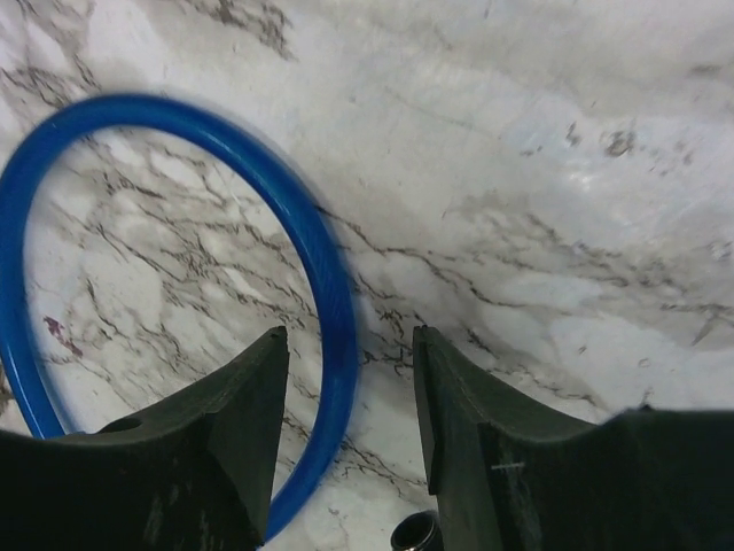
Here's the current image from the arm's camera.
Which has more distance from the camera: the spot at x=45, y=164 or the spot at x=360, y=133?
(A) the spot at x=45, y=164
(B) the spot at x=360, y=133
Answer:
A
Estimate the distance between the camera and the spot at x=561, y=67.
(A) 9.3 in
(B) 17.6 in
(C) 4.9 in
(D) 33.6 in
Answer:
C
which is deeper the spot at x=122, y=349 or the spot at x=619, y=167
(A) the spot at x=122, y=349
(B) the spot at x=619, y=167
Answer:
A
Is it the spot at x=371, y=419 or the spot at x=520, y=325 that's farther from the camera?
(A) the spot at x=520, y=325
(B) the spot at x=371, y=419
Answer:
B
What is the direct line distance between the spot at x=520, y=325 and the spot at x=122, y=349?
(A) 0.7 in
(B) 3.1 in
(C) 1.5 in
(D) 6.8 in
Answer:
D
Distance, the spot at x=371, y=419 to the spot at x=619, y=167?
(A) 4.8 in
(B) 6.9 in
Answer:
A
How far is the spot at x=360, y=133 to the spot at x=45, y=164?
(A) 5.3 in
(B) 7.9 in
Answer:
A
